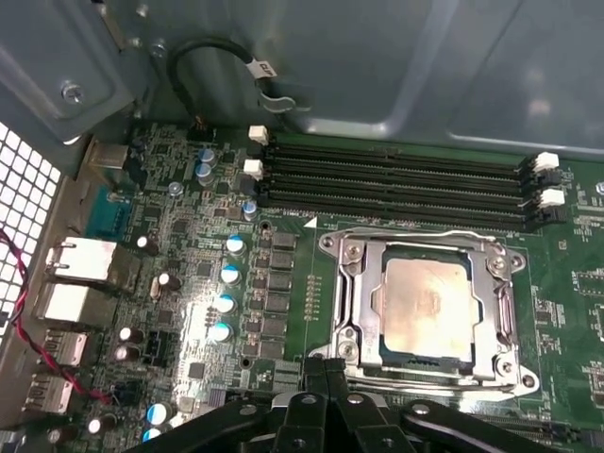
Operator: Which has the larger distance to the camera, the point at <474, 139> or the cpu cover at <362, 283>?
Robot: The point at <474, 139>.
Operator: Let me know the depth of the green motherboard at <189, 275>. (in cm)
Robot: Approximately 18.1 centimetres.
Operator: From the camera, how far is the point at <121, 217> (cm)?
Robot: Approximately 18.6 centimetres.
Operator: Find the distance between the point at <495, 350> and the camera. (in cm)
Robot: Approximately 16.4 centimetres.
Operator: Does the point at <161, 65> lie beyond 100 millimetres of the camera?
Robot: Yes.
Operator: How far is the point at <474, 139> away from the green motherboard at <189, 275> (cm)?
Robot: Approximately 16.5 centimetres.
